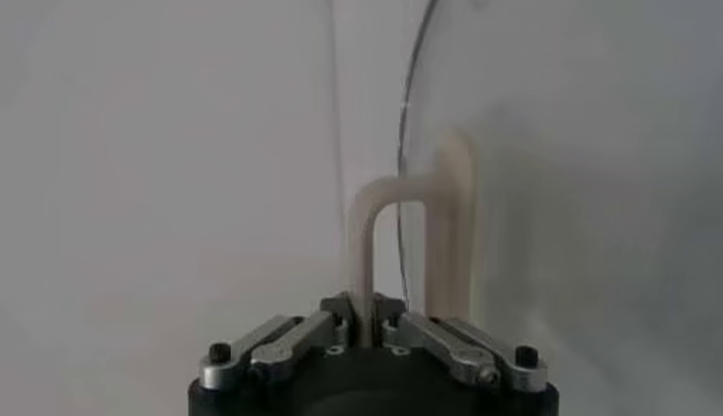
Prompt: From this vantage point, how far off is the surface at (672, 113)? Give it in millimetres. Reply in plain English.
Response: The distance from the camera to the surface at (672, 113) is 127 millimetres.

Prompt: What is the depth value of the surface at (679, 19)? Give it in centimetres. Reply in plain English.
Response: The surface at (679, 19) has a depth from the camera of 12.1 centimetres.

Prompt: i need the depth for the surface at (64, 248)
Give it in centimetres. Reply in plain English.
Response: Looking through the camera, the surface at (64, 248) is about 51.7 centimetres away.

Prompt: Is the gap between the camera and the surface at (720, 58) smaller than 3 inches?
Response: no

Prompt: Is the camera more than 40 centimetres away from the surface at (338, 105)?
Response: yes

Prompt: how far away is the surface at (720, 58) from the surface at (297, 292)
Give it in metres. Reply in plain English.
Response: Measured point to point, the surface at (297, 292) and the surface at (720, 58) are 0.535 metres apart.

